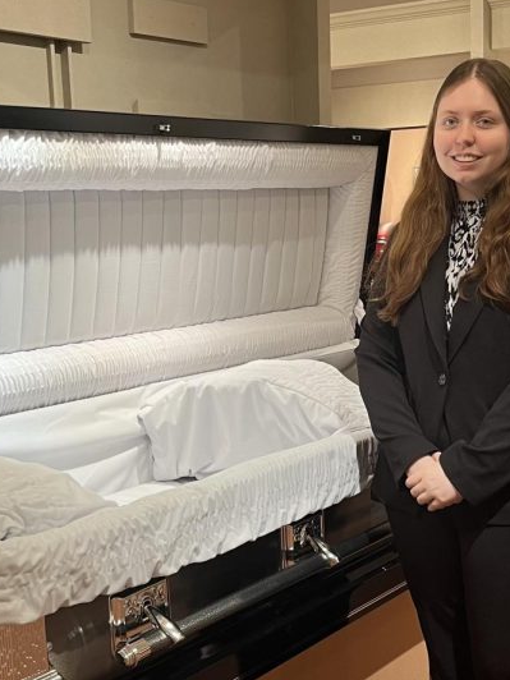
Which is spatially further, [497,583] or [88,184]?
[88,184]

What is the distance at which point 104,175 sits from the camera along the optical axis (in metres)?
2.35

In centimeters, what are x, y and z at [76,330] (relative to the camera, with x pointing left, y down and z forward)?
(38, -2, 255)

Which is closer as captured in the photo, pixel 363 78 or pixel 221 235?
pixel 221 235

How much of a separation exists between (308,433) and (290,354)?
609mm

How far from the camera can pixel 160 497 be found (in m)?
1.71

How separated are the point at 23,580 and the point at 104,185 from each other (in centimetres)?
108

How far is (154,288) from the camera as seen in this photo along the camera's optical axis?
2705 mm

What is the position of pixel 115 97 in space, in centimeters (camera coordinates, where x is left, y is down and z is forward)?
(31, -53, 266)

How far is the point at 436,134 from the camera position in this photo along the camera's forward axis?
6.75 feet

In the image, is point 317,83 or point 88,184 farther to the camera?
point 317,83

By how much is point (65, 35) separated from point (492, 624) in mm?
1462

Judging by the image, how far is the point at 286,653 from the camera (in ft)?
6.54

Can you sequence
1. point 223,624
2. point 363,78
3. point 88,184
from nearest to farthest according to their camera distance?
point 223,624, point 88,184, point 363,78

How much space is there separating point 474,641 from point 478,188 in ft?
2.59

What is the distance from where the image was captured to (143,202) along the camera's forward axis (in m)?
2.60

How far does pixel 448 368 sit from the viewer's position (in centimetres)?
203

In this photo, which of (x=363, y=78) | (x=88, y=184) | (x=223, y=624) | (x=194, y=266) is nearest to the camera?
(x=223, y=624)

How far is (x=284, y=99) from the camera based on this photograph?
124 inches

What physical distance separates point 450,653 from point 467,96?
3.23 ft

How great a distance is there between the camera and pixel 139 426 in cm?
258

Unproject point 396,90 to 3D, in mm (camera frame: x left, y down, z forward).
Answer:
(-820, -1434, 6840)

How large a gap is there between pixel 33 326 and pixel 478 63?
104 centimetres
